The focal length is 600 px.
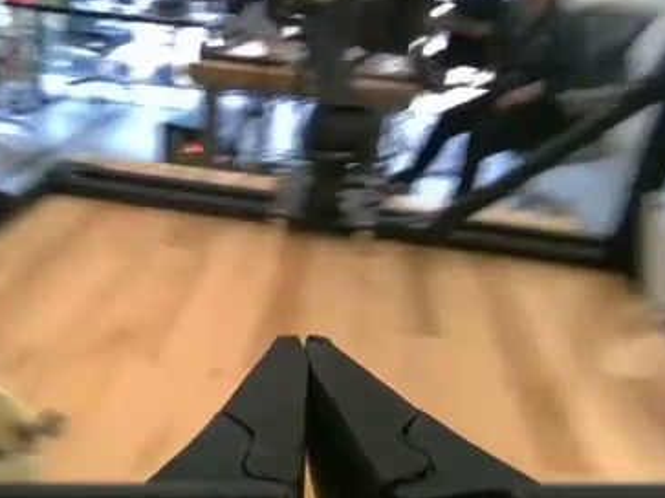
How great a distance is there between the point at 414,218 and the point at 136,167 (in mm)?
405

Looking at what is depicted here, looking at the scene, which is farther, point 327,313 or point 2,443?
point 327,313

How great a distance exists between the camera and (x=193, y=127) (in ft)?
8.140

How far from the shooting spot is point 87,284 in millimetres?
555

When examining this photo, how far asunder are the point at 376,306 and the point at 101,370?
275mm

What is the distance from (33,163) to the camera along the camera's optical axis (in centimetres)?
311.0

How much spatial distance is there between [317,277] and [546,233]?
340mm

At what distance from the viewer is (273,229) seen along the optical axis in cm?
73.9

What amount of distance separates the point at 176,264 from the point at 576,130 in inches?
18.18

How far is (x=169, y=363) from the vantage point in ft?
1.524

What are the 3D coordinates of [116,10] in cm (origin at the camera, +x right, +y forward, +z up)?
(-141.4, 375.3, 156.6)

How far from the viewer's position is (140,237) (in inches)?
26.31

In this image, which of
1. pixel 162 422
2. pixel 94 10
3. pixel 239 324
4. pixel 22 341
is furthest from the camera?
pixel 94 10

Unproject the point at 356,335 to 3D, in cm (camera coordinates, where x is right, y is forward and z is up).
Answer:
(2.0, 54.7, -7.9)

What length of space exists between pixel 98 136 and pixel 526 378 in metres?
3.456

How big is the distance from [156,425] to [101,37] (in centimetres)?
399.1

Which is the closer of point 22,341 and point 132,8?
point 22,341

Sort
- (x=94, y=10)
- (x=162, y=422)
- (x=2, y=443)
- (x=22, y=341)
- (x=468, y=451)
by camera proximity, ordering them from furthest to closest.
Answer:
(x=94, y=10) > (x=22, y=341) > (x=162, y=422) > (x=2, y=443) > (x=468, y=451)

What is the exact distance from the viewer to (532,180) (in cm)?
71.9

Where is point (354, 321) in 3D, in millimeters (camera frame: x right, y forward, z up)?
(19, 570, -69)

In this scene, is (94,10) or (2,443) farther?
(94,10)

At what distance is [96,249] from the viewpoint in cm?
62.3

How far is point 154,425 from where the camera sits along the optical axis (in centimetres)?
39.9
